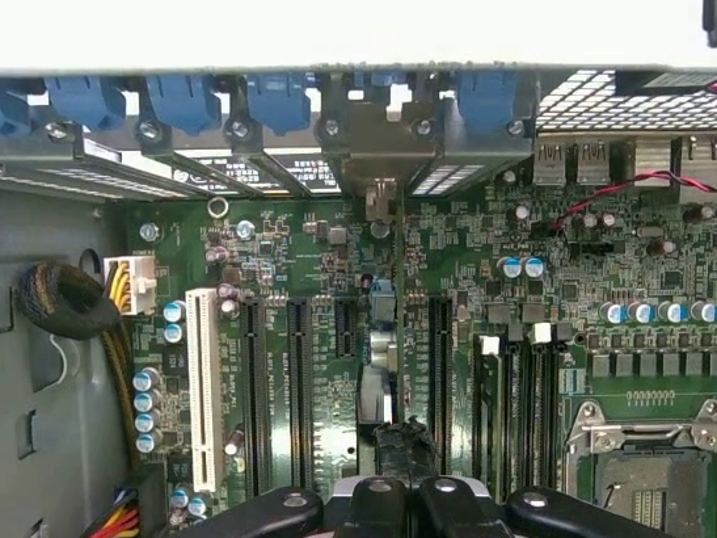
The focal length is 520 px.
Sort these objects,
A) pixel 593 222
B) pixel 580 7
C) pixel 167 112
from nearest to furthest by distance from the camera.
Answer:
pixel 580 7 < pixel 167 112 < pixel 593 222

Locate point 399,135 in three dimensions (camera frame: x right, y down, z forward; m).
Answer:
(0.009, -0.029, 0.112)

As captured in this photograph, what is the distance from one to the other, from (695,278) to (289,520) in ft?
0.697

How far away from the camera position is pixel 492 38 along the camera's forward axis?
0.242 ft

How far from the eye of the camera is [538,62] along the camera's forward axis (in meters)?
0.074

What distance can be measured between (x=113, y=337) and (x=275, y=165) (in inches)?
5.04

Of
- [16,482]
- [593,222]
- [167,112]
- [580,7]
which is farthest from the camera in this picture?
[593,222]

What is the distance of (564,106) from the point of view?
0.502 feet

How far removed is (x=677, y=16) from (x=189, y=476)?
23.4cm

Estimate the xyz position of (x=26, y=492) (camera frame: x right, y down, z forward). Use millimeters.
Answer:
(-110, 74, 170)

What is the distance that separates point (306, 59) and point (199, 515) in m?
0.213

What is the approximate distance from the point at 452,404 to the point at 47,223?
0.572 ft

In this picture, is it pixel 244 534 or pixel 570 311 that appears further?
pixel 570 311

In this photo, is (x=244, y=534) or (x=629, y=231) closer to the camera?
(x=244, y=534)

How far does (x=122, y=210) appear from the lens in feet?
0.740

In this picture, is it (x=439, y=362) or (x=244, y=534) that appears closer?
(x=244, y=534)

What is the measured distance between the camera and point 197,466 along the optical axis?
0.218 meters

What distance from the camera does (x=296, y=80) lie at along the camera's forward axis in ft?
0.337

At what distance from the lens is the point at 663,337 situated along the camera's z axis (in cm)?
22.3

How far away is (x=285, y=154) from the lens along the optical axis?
0.410 ft

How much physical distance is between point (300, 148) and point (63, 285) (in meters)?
0.110

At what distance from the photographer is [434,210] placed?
22.4cm

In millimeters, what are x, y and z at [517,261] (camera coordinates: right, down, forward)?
(67, -3, 215)
